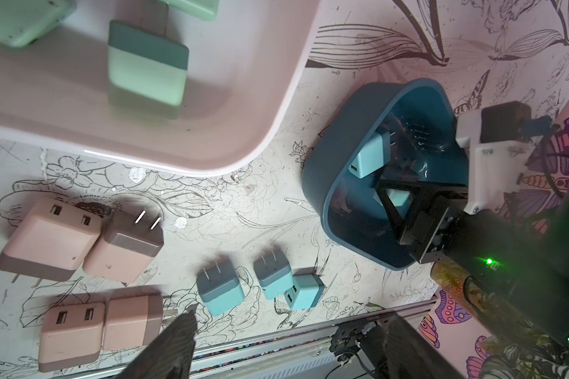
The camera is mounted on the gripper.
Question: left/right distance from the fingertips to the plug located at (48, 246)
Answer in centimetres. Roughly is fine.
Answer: 16 centimetres to the left

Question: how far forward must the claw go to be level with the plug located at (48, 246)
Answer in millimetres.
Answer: approximately 69 millimetres

